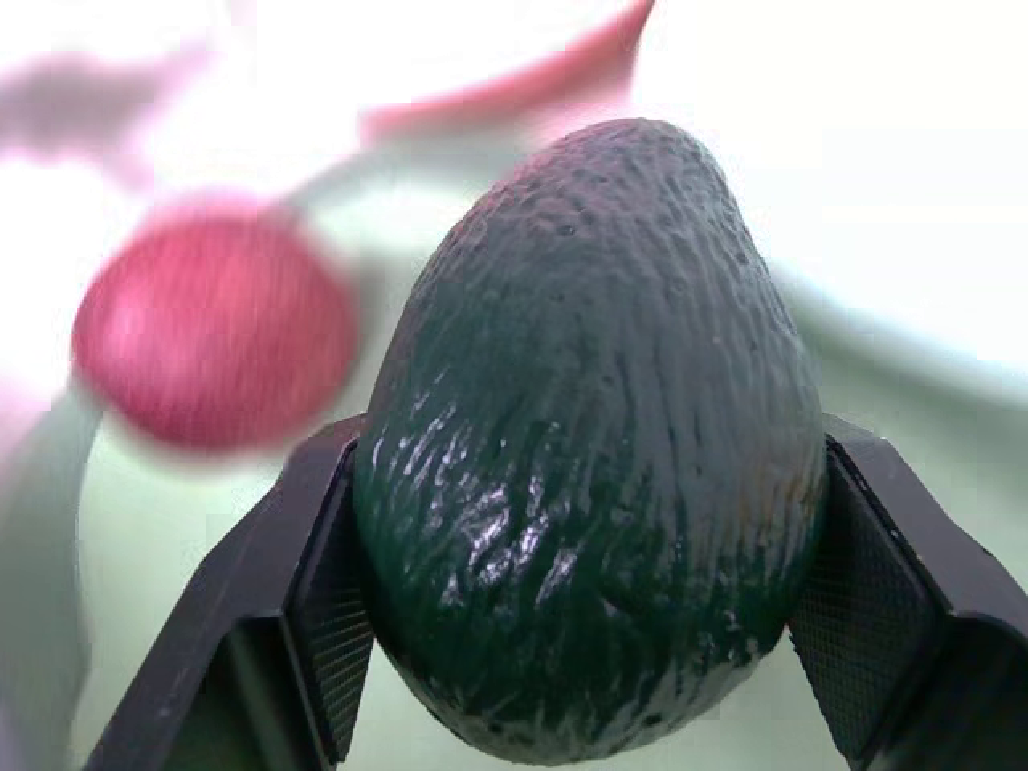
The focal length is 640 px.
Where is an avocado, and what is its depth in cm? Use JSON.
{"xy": [590, 458], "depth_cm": 5.9}
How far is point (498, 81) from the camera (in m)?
0.190
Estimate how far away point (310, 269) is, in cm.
13.3
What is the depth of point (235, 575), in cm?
6.0
